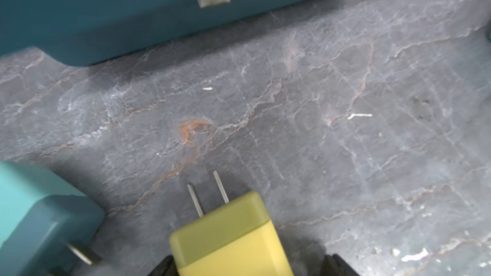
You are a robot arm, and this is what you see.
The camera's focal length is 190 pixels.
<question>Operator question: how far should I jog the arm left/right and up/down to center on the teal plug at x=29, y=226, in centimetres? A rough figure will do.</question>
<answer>9 centimetres to the left, 3 centimetres up</answer>
